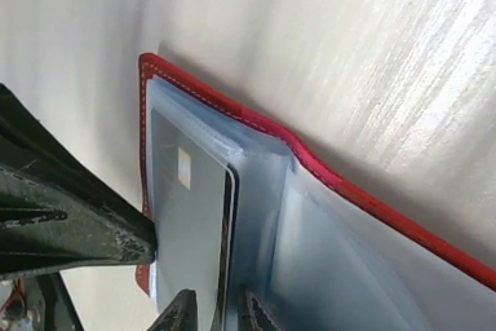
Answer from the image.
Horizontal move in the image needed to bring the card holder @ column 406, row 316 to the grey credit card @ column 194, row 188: left.
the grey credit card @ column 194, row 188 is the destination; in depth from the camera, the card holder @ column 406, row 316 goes farther
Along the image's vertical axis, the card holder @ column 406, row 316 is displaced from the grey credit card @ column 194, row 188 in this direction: down.
